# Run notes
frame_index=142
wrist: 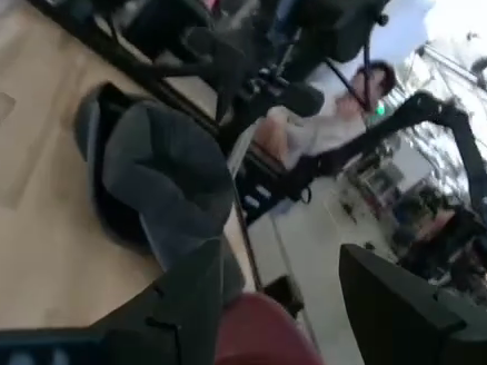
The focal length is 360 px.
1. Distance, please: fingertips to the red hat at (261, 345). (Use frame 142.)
271 millimetres
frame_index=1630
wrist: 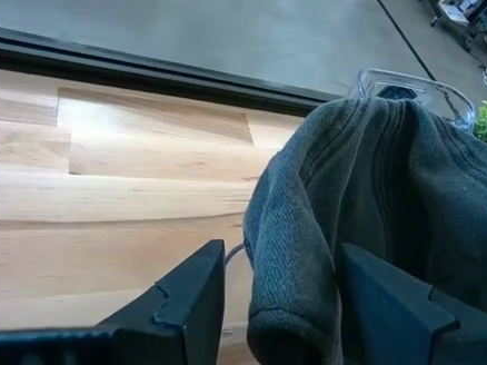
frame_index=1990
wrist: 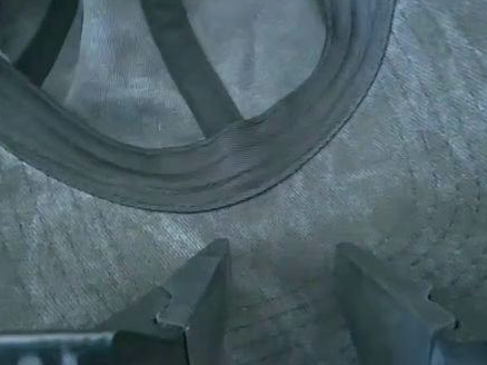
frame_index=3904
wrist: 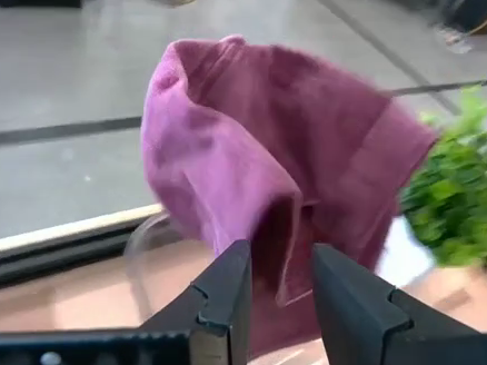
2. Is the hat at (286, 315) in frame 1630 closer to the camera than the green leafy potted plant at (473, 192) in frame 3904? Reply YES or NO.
YES
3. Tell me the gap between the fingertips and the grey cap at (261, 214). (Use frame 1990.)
15 millimetres
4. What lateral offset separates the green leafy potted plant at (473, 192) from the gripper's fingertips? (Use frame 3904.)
144 millimetres to the right
